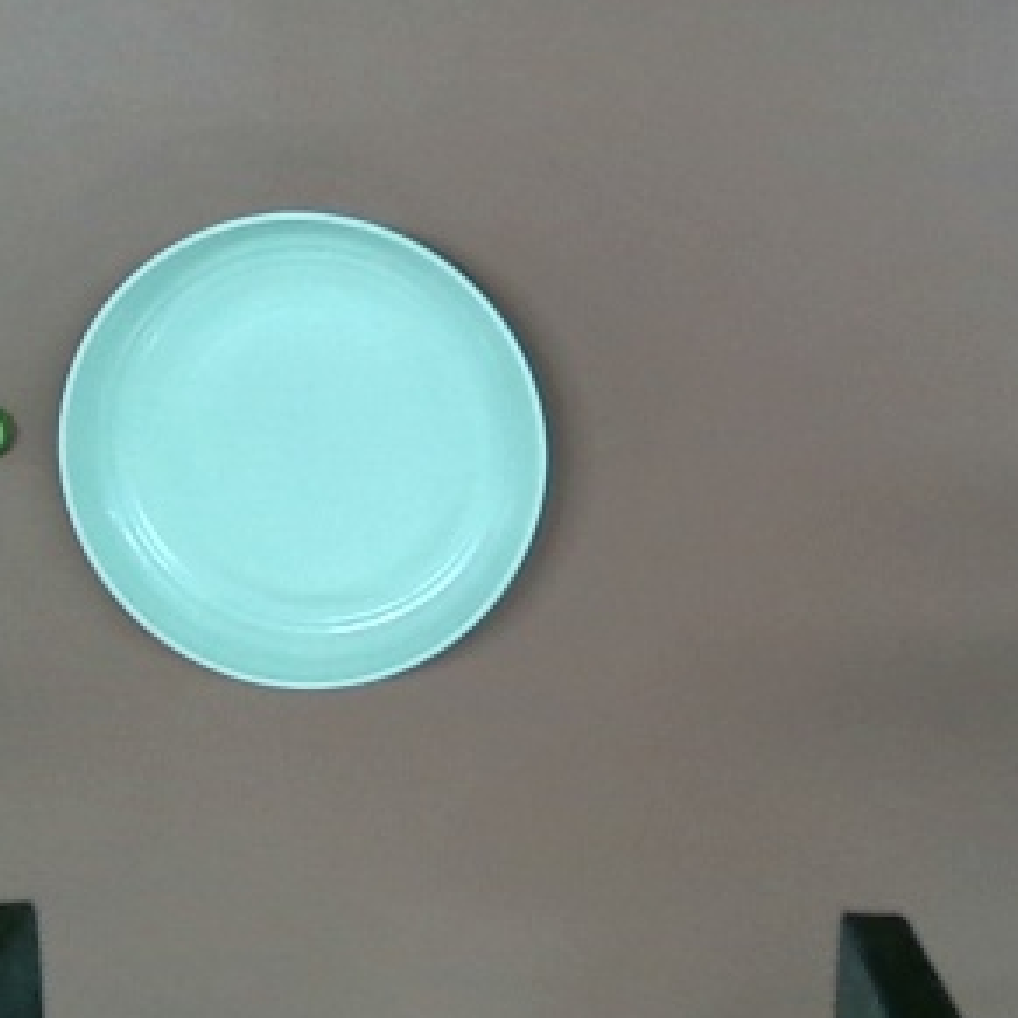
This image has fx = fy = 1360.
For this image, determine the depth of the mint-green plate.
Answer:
22.5 inches.
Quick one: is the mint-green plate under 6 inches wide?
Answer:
No.
